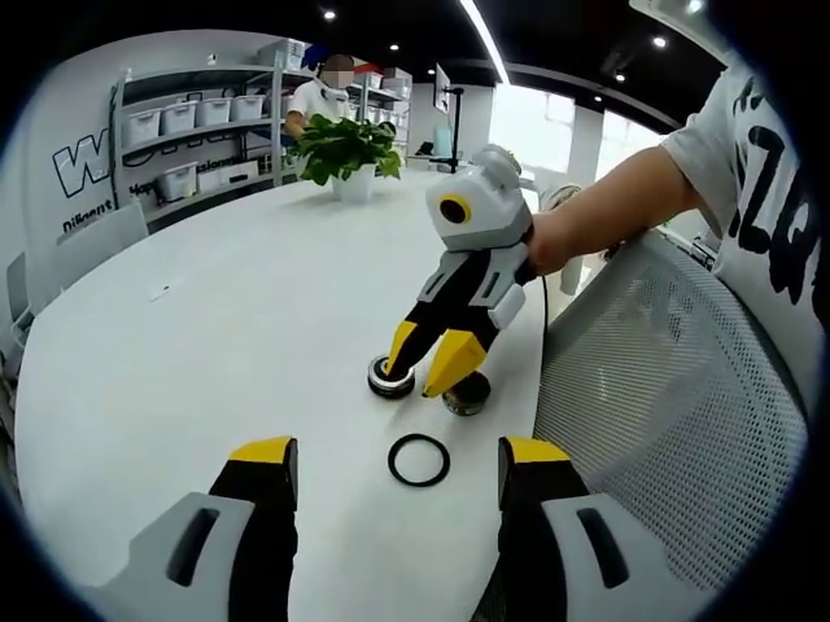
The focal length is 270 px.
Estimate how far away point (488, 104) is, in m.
4.076
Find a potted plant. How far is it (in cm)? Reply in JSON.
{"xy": [344, 149], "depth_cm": 70.5}
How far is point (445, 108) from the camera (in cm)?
173.2
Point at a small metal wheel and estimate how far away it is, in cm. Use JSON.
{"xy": [393, 389], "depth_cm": 22.7}
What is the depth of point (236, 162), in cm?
212.8
